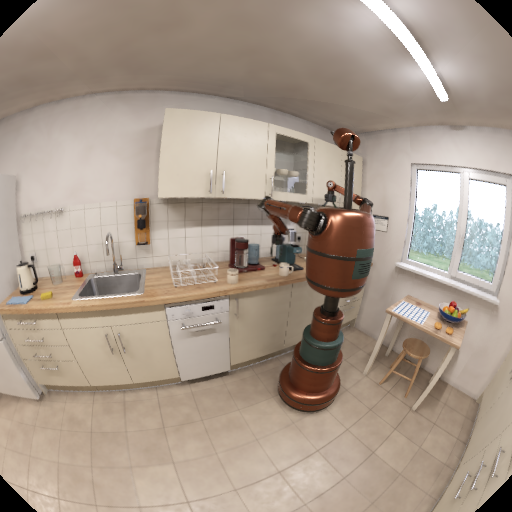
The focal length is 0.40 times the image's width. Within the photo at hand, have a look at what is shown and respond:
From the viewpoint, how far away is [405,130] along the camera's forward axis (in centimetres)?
145.1

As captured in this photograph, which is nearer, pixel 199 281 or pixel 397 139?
pixel 199 281

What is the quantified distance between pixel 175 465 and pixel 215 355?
926 millimetres

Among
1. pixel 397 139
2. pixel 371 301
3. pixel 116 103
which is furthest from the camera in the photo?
pixel 371 301

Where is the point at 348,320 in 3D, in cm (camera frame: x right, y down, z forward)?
(114.4, 79.8, 224.7)

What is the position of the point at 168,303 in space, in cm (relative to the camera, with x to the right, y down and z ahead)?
(-55.4, 30.1, 118.0)

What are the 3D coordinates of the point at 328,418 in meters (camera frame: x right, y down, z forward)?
(0.558, 1.250, 1.139)

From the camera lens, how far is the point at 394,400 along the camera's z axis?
116.9 centimetres

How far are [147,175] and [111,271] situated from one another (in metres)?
0.868

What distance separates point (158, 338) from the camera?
1.201 meters

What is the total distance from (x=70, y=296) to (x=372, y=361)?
2477 millimetres

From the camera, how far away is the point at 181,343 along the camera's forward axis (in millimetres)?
1279

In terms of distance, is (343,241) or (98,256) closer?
(343,241)

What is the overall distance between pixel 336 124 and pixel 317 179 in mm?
881

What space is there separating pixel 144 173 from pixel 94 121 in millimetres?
707

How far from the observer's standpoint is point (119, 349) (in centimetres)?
107.7

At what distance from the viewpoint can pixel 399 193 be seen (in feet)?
5.605

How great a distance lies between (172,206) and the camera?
157.1 cm

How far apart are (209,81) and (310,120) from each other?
4.089 ft

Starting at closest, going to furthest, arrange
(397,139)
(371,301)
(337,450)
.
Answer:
(337,450), (397,139), (371,301)

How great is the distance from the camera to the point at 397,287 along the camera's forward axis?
1.831m

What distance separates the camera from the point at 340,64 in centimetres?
82.4
